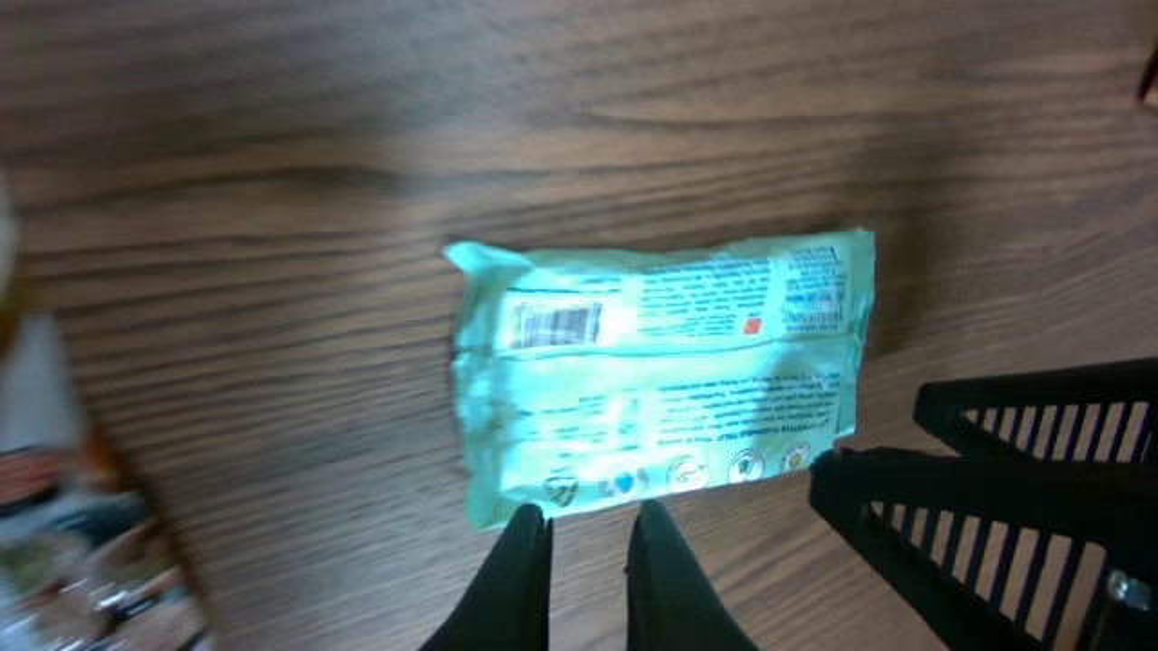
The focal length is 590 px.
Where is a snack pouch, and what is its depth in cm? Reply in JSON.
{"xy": [654, 369], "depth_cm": 16.1}
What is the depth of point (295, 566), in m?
0.162
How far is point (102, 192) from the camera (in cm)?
12.2
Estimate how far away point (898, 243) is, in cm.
20.9
